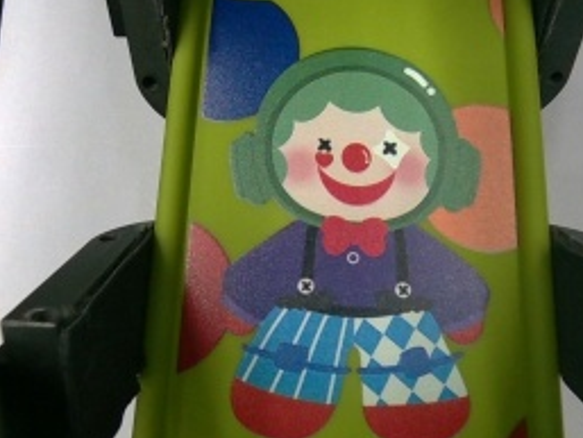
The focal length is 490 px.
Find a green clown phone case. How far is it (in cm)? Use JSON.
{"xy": [352, 366], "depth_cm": 8.0}
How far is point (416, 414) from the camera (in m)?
0.078
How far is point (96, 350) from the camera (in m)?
0.066
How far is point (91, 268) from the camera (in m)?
0.072
